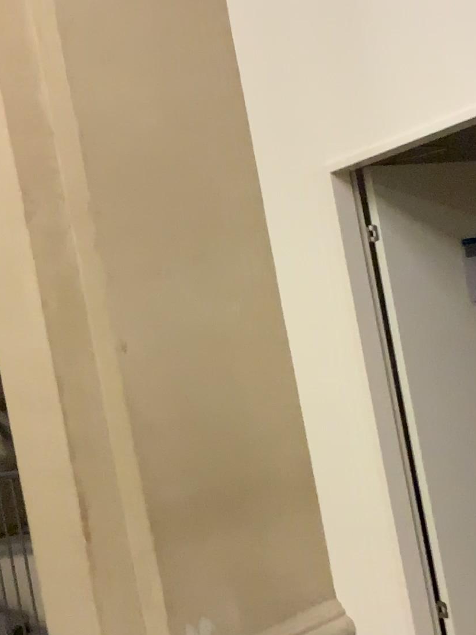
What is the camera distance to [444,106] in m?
2.99

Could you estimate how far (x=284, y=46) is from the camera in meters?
3.56

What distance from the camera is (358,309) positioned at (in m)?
3.49

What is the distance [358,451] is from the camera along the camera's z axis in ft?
11.6

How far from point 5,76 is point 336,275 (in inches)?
58.0

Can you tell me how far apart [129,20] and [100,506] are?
187cm

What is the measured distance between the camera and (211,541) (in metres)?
3.54

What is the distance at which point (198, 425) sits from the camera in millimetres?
3573

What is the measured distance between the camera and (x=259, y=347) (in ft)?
12.4

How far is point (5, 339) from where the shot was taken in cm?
363

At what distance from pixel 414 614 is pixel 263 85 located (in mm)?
2172

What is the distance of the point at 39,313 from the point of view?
136 inches

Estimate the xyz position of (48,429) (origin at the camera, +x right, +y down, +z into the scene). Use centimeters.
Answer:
(-72, 43, 351)

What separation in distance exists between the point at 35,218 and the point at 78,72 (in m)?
0.57

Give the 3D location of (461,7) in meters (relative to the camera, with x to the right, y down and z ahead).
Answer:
(0.70, -0.97, 2.86)

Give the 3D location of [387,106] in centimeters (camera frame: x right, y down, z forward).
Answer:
(52, -73, 317)
